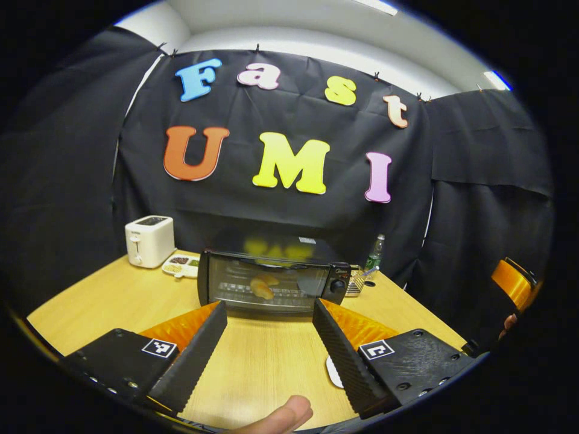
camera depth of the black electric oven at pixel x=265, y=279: 37.6 cm
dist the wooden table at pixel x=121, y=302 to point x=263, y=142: 87.7 cm
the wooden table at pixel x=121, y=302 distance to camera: 28.6 cm
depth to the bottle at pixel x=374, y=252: 69.7 cm
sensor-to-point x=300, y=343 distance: 32.7 cm
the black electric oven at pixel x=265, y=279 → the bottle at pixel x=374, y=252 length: 50.1 cm
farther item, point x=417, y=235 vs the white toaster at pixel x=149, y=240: point x=417, y=235
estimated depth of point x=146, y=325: 25.6 cm
